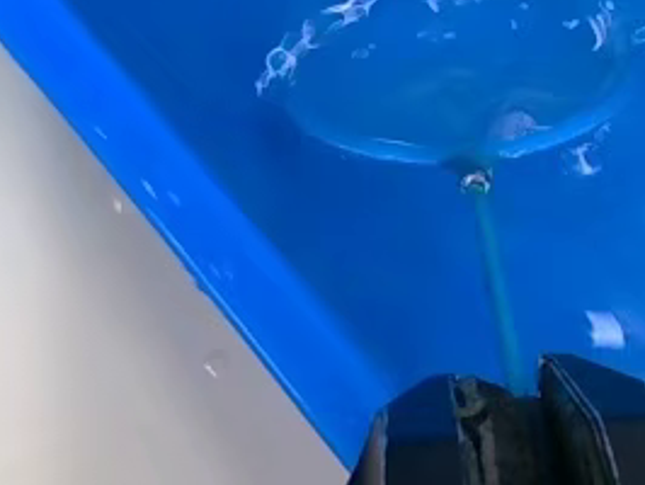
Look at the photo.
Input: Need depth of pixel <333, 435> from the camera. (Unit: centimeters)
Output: I'd say 10.7 cm.
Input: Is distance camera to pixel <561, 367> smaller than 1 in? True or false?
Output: false
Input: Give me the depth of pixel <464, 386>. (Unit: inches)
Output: Around 3.3 in.
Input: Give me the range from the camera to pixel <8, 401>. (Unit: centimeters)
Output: Depth: 18.7 cm.
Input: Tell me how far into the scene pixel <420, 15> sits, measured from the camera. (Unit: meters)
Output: The camera is 0.183 m from pixel <420, 15>.
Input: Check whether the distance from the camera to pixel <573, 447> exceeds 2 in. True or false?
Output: true
